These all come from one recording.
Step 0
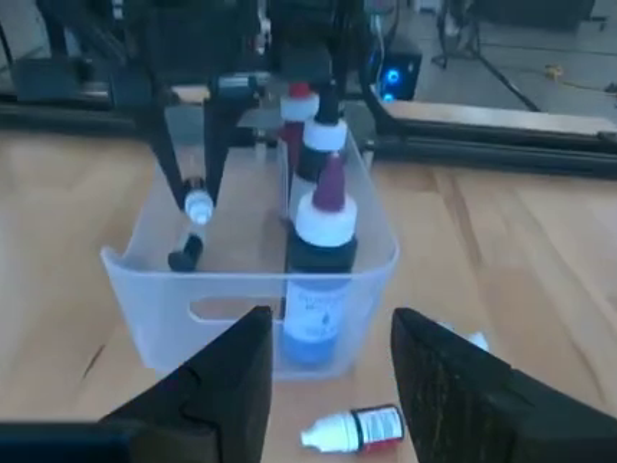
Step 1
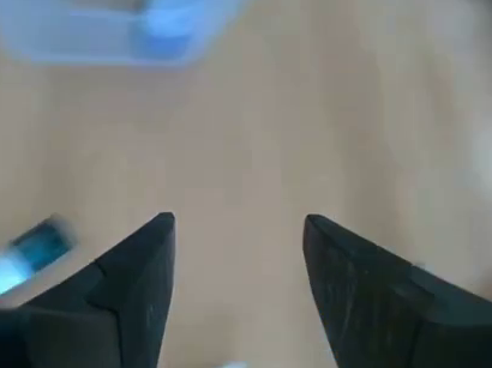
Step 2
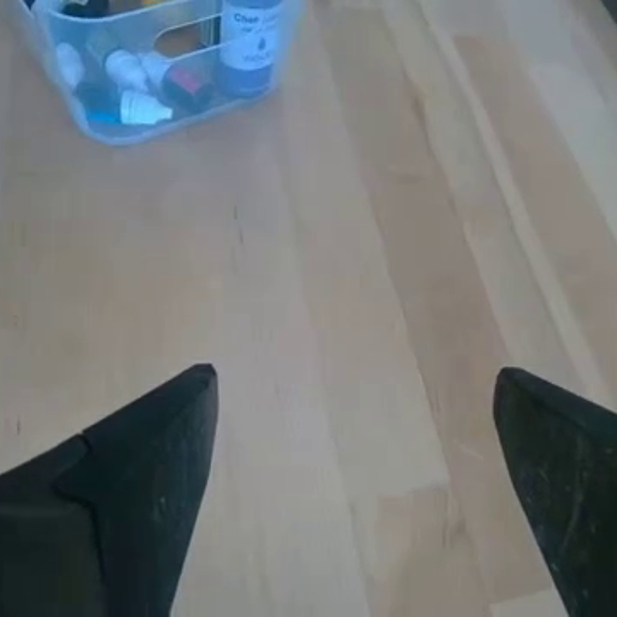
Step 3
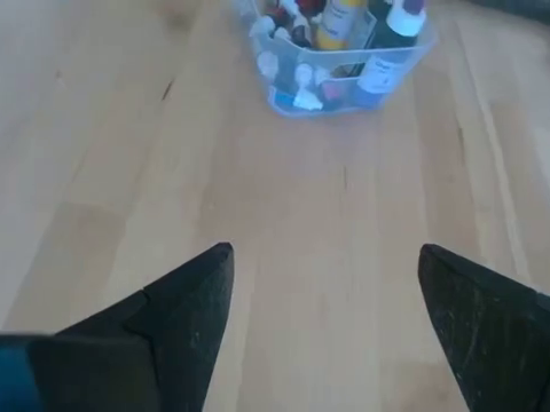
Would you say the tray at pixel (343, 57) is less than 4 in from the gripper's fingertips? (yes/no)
No

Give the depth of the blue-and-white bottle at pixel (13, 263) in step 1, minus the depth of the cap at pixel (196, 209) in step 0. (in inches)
-5.2 in

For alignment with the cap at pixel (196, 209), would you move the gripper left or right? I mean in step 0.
Left

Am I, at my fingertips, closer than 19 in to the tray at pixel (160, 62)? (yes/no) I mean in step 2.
Yes

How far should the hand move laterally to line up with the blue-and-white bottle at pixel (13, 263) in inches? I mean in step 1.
3.7 in to the left

